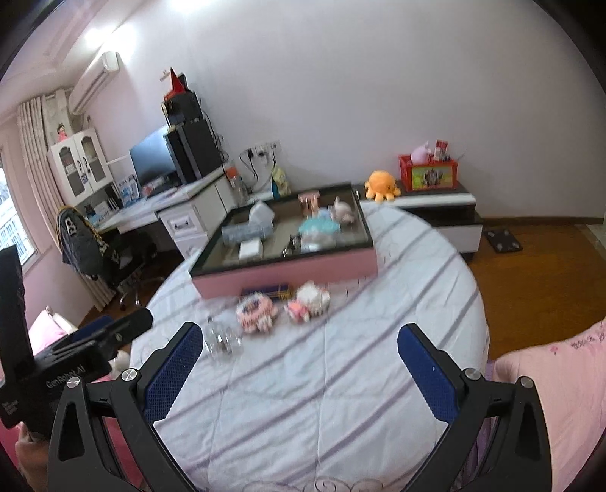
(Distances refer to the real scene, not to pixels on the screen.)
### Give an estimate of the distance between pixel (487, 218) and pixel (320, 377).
5.9 feet.

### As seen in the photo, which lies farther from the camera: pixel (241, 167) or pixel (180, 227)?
Pixel (241, 167).

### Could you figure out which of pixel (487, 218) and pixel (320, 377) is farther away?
Pixel (487, 218).

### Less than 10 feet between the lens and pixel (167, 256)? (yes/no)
Yes.

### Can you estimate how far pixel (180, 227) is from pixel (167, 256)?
4.0 feet.

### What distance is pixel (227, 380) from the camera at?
0.8 feet.

